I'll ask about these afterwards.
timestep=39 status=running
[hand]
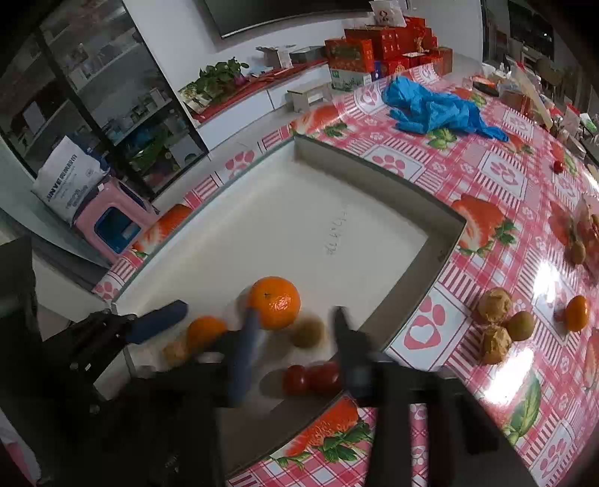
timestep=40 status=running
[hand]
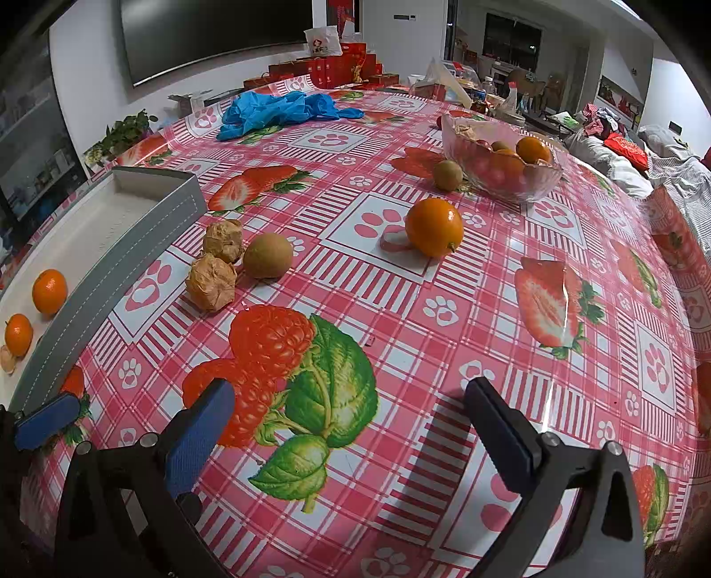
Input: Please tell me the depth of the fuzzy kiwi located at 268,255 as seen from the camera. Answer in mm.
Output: 136 mm
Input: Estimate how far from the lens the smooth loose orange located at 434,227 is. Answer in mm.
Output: 139 mm
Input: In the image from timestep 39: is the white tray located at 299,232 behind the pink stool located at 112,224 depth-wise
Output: nope
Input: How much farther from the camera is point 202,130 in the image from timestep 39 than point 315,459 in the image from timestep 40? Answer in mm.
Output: 1080 mm
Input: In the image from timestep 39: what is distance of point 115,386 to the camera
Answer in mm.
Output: 162 mm
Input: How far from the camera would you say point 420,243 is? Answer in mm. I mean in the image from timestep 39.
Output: 177 mm
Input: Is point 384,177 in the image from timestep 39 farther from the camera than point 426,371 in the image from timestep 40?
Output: yep
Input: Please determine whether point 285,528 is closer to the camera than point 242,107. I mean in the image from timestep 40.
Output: yep
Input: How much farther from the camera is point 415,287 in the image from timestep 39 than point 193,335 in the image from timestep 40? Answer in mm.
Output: 34 mm
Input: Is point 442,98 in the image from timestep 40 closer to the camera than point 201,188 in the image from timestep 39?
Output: nope
